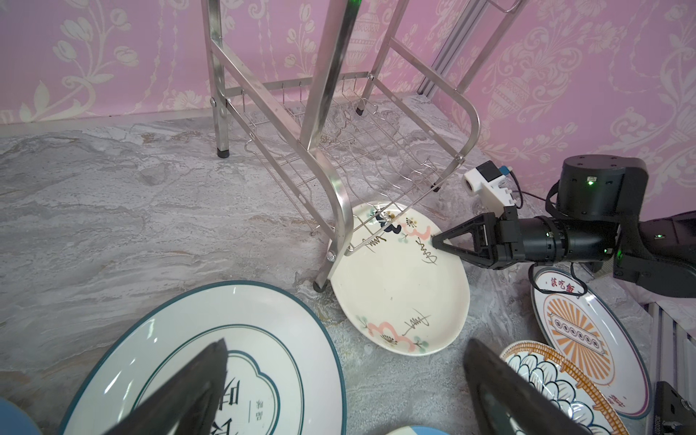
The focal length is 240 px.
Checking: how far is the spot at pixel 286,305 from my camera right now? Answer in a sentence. It's about 25.4 cm away.
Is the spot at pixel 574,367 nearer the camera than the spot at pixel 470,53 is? Yes.
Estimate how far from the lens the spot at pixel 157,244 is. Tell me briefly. Somewhere near 26.3 cm.
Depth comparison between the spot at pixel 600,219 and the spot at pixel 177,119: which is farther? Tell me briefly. Farther: the spot at pixel 177,119
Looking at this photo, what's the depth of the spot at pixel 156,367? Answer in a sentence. The depth is 20.4 cm.
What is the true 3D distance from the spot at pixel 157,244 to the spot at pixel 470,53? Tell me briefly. About 80.7 cm apart.
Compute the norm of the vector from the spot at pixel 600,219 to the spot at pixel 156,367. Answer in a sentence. The distance is about 46.7 cm.
